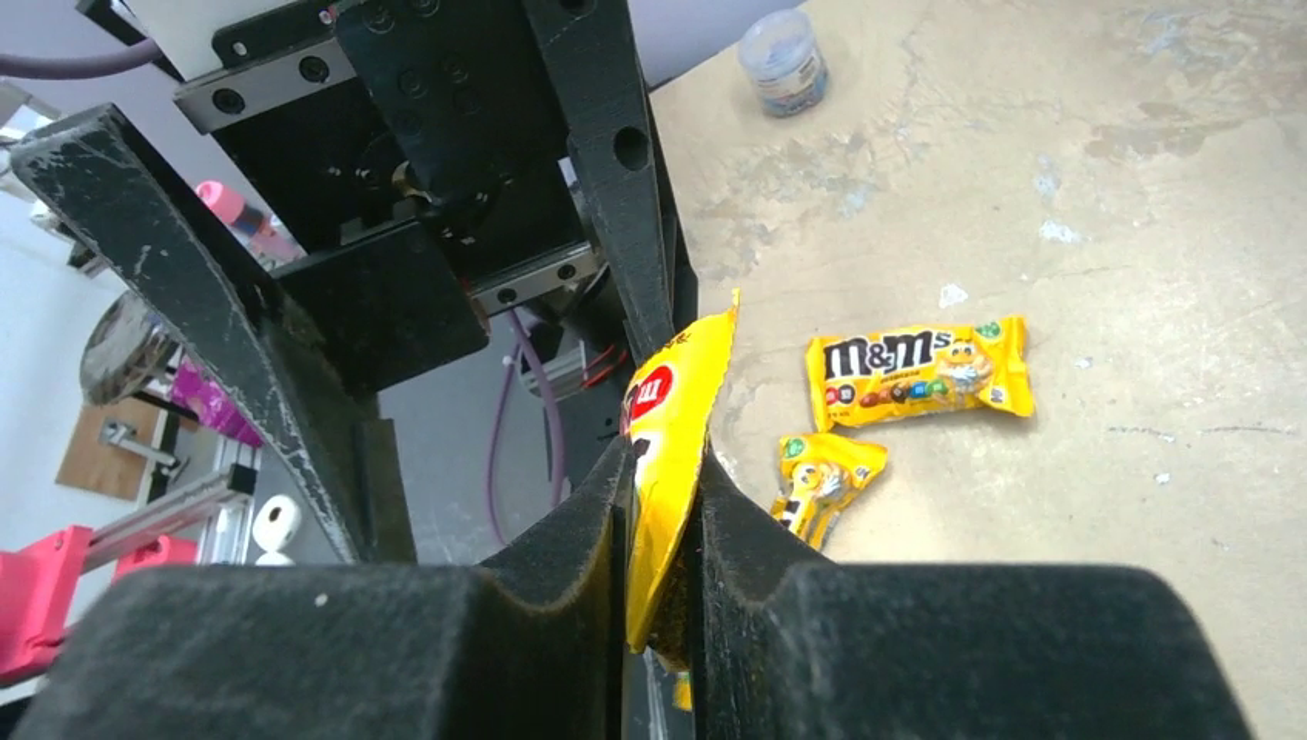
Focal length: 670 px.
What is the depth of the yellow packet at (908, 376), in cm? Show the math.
True size ≈ 12.1 cm
Edges: (810, 386), (1025, 365)
Size in the image = √((1025 − 810)² + (386 − 365)²) = 216 px
Depth = focal length × true size / size in the image = 670 × 12.1 / 216 = 37.5 cm
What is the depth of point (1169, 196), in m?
0.378
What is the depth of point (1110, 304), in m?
0.371
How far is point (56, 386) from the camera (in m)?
2.256
